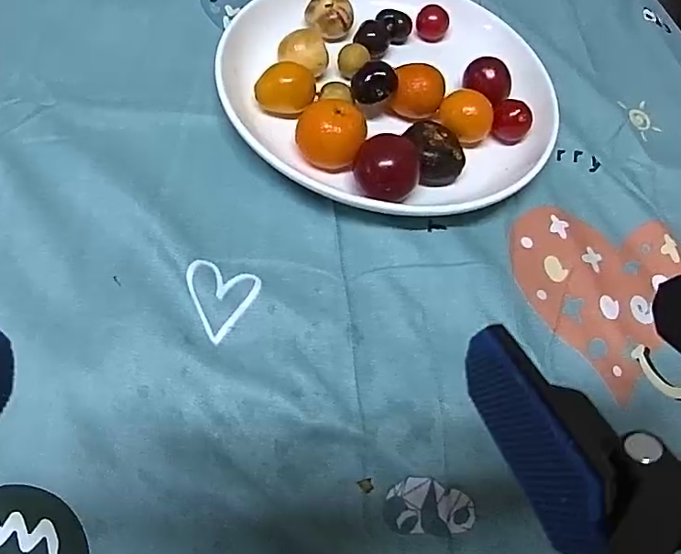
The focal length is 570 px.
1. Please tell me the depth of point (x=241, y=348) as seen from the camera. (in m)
About 0.304 metres from the camera.
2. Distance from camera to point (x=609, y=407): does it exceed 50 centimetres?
no
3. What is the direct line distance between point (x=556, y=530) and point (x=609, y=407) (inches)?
Looks like 10.3 inches.
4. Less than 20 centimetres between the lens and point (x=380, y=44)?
no
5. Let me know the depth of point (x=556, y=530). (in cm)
That's 8.4 centimetres.
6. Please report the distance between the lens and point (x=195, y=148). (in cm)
Maybe 36.2 centimetres.
